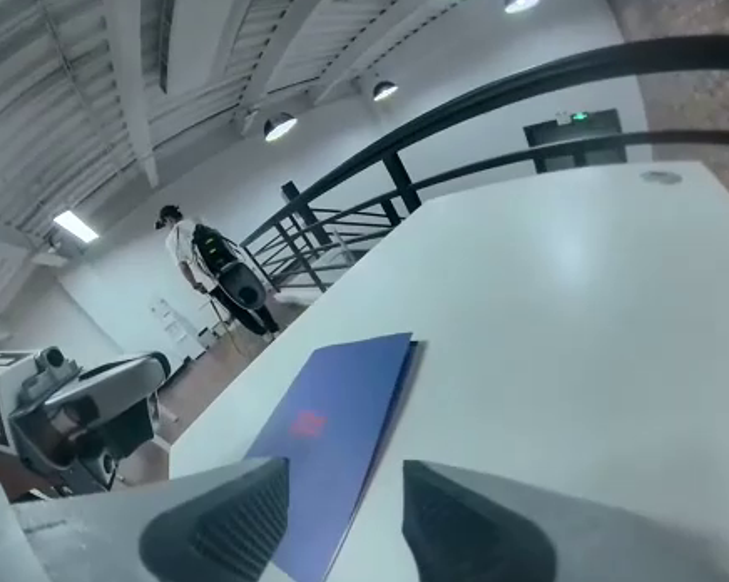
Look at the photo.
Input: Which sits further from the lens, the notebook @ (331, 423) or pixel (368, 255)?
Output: Pixel (368, 255).
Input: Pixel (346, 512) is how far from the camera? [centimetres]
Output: 11.6 cm.
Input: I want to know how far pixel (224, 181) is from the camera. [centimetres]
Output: 379.6 cm.
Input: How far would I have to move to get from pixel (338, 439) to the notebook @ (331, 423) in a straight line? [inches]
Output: 0.7 in.
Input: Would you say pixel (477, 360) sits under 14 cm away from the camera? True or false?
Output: False.
